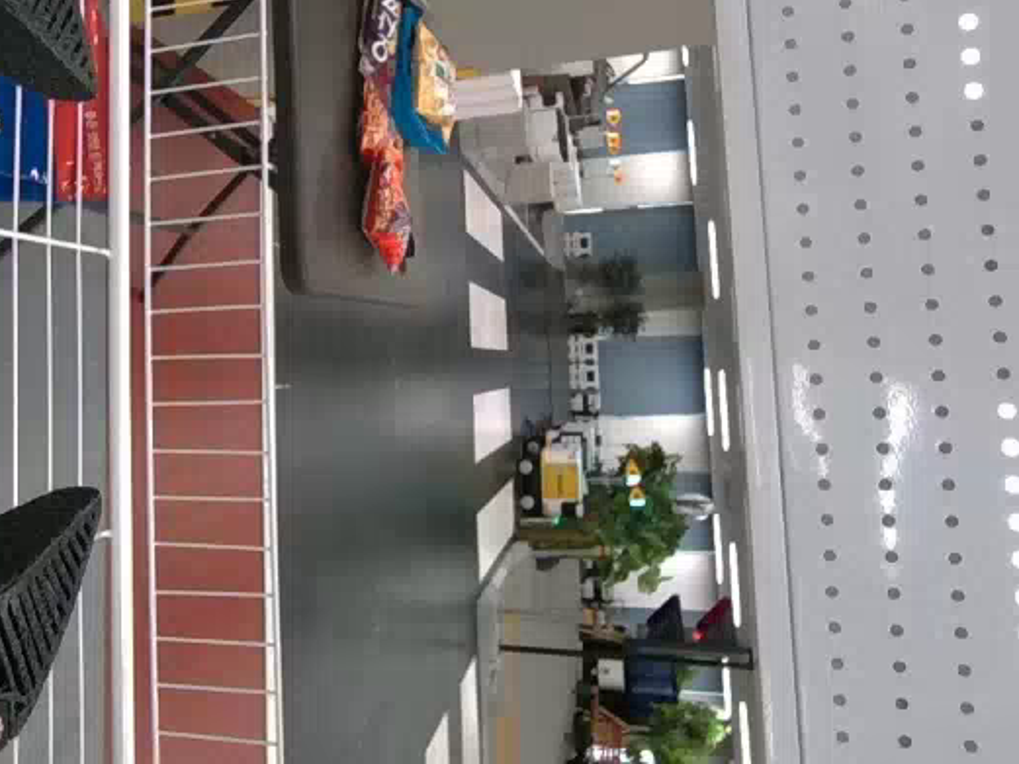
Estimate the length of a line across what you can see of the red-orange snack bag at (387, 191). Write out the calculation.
Physical size ≈ 22.3 cm
Endpoints: (387, 147), (387, 266)
Size in pixels = 266 − 147 = 119 px
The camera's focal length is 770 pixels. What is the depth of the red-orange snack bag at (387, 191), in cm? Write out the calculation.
Distance = focal length × physical size ÷ size in pixels = 770 × 22.3 ÷ 119 = 144.3 cm
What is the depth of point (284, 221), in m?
1.210
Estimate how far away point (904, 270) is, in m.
0.343
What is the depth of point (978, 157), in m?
0.339
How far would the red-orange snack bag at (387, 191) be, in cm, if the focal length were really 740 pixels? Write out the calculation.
Distance = focal length × physical size ÷ size in pixels = 740 × 22.3 ÷ 119 = 138.7 cm
